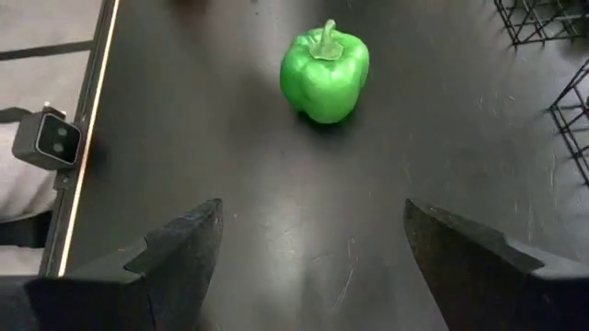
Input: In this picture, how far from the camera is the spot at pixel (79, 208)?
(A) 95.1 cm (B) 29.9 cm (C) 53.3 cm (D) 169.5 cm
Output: B
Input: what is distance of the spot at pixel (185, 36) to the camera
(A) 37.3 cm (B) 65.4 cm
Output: A
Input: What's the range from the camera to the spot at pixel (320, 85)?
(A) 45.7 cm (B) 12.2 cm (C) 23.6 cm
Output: C
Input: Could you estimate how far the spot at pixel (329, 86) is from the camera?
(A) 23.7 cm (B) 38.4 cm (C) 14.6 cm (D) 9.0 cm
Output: A
